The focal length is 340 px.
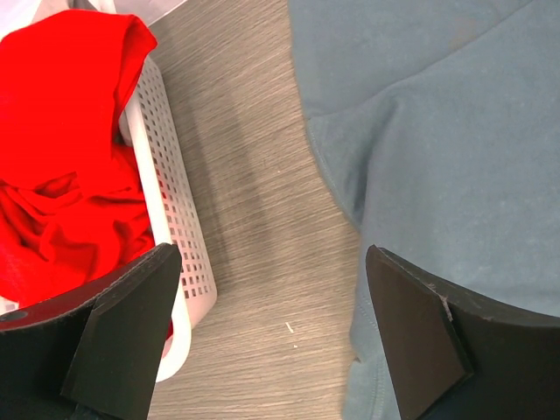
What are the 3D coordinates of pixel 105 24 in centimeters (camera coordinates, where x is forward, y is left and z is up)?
(23.4, 12.1, 12.9)

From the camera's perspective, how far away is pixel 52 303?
0.084 metres

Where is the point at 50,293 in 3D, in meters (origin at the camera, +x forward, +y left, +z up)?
(0.256, 0.173, -0.061)

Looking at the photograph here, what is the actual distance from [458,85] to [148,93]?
27.0 cm

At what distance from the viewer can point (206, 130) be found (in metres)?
0.365

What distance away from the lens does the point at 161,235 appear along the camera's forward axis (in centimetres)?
24.9

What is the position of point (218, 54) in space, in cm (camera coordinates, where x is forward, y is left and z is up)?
(36.3, 6.6, 16.7)

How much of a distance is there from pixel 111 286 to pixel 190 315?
182mm

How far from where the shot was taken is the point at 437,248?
27.2cm

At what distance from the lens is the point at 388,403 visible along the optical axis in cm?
28.1

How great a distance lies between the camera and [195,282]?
292mm

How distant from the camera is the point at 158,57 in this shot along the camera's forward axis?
39.6 centimetres

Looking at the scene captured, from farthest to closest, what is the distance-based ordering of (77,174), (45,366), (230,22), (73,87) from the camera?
(230,22) > (77,174) > (73,87) > (45,366)

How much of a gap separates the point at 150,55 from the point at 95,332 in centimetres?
39.9

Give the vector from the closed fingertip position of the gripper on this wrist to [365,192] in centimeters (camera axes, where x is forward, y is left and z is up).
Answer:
(14.7, -7.6, 3.5)

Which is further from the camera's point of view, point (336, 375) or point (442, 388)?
point (336, 375)

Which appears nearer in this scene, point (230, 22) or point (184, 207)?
point (184, 207)

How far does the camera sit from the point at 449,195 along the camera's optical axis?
10.63 inches

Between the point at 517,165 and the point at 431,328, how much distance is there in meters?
0.224

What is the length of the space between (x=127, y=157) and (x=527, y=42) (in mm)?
314

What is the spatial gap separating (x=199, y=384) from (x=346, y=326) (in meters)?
0.171

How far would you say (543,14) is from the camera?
0.251 metres

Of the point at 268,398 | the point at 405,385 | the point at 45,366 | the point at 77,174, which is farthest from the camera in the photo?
the point at 268,398

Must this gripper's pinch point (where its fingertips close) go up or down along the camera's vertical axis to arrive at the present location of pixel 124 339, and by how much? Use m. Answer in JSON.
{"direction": "down", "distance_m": 0.018}

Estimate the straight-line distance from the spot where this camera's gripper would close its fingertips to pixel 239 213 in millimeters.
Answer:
199

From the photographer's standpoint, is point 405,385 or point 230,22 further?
point 230,22

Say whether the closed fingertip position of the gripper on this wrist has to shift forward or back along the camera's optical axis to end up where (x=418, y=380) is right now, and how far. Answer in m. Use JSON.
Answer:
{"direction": "back", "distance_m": 0.053}
